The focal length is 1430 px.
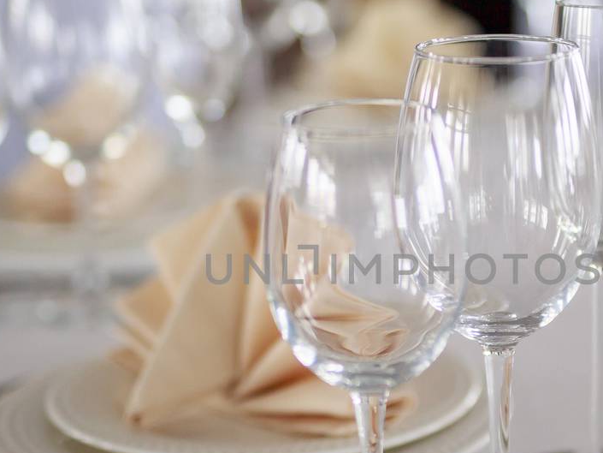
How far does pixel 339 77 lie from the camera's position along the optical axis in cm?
196

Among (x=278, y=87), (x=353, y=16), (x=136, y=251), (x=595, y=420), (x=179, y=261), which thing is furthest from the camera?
(x=278, y=87)

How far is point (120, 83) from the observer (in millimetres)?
1310

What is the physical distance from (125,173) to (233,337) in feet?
2.19

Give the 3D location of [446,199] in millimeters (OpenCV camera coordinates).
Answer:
(70, -13, 685)

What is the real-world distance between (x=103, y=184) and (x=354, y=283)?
3.16ft

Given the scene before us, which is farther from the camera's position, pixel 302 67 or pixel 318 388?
pixel 302 67

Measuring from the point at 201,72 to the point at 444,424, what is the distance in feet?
2.22

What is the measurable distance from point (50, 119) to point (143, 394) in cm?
41

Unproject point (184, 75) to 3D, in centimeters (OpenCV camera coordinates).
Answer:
(-12, -16, 151)

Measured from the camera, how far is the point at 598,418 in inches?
36.1

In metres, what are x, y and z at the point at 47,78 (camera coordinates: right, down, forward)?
(-0.22, -0.13, 1.28)

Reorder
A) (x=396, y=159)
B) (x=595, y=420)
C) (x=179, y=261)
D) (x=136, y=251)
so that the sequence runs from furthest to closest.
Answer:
(x=136, y=251)
(x=179, y=261)
(x=595, y=420)
(x=396, y=159)

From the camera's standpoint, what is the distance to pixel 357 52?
1.98m

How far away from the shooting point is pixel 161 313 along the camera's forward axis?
109 cm

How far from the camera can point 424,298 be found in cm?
71

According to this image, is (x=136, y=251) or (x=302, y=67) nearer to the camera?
(x=136, y=251)

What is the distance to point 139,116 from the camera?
1389mm

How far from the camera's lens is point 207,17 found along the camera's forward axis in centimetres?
158

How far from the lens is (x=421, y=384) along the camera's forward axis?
1.05 metres

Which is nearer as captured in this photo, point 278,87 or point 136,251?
point 136,251

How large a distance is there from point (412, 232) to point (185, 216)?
93cm

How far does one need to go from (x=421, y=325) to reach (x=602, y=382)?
0.24 metres
